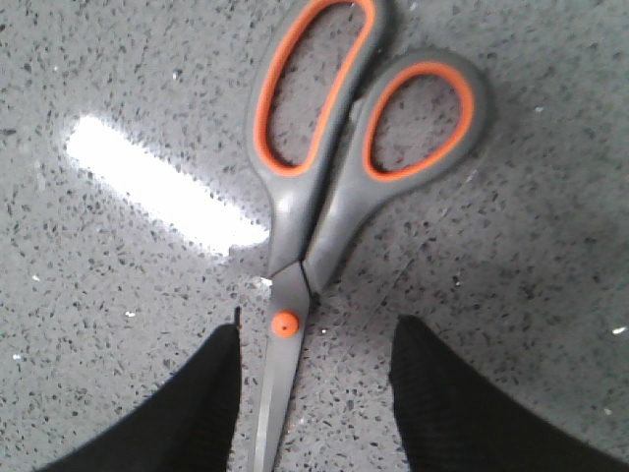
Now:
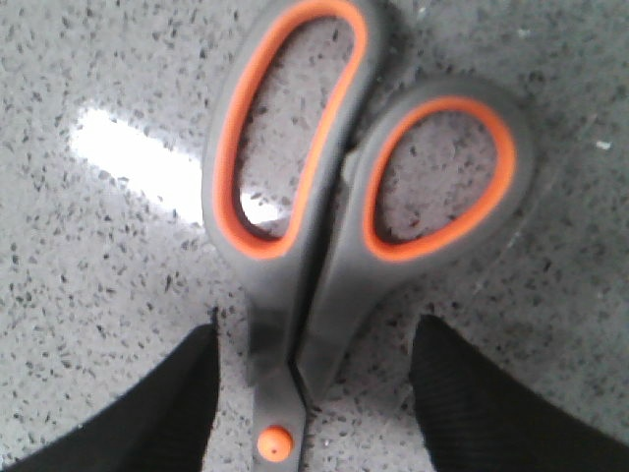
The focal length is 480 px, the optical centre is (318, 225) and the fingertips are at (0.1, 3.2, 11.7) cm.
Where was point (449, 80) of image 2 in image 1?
[431, 51]
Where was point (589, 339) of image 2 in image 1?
[523, 254]
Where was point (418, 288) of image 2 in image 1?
[399, 210]
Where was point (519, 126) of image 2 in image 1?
[478, 89]
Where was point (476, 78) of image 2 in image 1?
[449, 53]
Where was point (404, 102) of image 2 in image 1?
[398, 65]
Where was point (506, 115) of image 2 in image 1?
[470, 80]
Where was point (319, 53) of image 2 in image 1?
[338, 29]
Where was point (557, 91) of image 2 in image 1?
[506, 67]
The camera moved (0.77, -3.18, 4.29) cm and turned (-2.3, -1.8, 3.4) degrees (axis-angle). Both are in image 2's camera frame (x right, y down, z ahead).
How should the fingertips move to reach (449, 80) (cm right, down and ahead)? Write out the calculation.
In image 1: (431, 51)
Lens distortion: small
Without the rotation = (431, 51) rotated by (2.3, 1.8, -3.4) degrees = (438, 20)
Disparity in y = 20 - 80 = -60 px
Pixels from centre = 20 - 225 = -205 px
Depth = (focal length * move down - pixels from centre * move ahead) / disparity = (480 * (-3.18) - (-205) * 4.29) / (-60) = (-1526.4 - (-879.45)) / (-60) = -646.95 / (-60) = 10.8 cm
Right of the camera = (x - centre x) * depth / focal length = (449 - 318) * 10.8 / 480 = 2.9 cm
Down from the camera = (y - centre y) * depth / focal length = (80 - 225) * 10.8 / 480 = -3.3 cm
Offset = (right, down, depth) - fingertips = (2.9, -3.3, 10.8) - (0.1, 3.2, 11.7) = (2.8, -6.5, -0.9) cm
Between the fingers? no
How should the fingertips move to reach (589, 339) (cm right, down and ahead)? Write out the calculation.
In image 1: (523, 254)
Lens distortion: small
Without the rotation = (523, 254) rotated by (2.3, 1.8, -3.4) degrees = (542, 222)
Disparity in y = 222 - 339 = -117 px
Pixels from centre = 222 - 225 = -3 px
Depth = (focal length * move down - pixels from centre * move ahead) / disparity = (480 * (-3.18) - (-3) * 4.29) / (-117) = (-1526.4 - (-12.87)) / (-117) = -1513.53 / (-117) = 12.9 cm
Right of the camera = (x - centre x) * depth / focal length = (589 - 318) * 12.9 / 480 = 7.3 cm
Down from the camera = (y - centre y) * depth / focal length = (339 - 225) * 12.9 / 480 = 3.1 cm
Offset = (right, down, depth) - fingertips = (7.3, 3.1, 12.9) - (0.1, 3.2, 11.7) = (7.2, -0.1, 1.2) cm
Between the fingers? no
